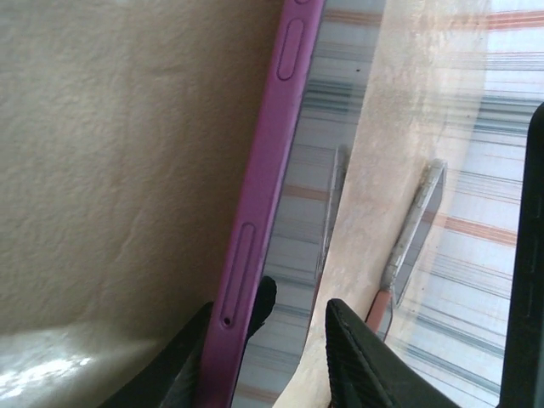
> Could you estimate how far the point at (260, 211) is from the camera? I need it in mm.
71
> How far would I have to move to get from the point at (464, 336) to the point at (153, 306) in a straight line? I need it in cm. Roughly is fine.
80
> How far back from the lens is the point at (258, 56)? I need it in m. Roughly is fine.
0.09
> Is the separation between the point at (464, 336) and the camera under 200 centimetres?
yes
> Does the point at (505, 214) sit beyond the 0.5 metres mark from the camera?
yes
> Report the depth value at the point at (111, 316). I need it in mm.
69
